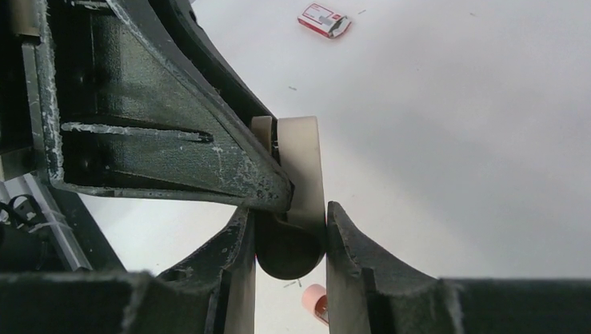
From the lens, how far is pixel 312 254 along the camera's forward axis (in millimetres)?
128

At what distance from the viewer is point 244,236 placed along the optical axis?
103 millimetres

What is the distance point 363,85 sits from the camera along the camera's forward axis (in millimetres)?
431

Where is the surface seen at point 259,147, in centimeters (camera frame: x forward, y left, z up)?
(12.1, 1.3, 0.7)

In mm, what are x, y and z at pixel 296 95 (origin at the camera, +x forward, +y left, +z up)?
(454, -1, 94)

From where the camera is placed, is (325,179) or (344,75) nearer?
(325,179)

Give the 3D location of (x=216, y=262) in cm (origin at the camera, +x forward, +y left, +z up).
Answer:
(8.2, 1.9, -2.3)

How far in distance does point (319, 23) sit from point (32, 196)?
0.476m

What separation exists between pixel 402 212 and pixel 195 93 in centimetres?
27.3

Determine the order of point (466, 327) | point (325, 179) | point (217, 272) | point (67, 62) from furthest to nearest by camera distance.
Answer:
point (325, 179) → point (67, 62) → point (217, 272) → point (466, 327)

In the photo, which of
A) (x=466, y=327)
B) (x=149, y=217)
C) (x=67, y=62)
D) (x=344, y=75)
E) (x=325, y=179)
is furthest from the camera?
(x=344, y=75)

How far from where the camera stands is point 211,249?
0.091 metres

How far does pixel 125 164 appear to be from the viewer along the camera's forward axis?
0.124 m

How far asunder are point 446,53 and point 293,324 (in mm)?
358

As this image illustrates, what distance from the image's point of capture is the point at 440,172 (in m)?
0.347

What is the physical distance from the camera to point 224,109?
11.5cm

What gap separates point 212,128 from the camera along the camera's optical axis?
116 mm

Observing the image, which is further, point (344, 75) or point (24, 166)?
point (344, 75)

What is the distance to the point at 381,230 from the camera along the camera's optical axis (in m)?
0.334

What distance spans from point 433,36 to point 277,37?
22.2 cm

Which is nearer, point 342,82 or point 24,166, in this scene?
point 24,166

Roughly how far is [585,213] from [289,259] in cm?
30.1

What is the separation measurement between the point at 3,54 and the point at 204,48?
0.065 metres
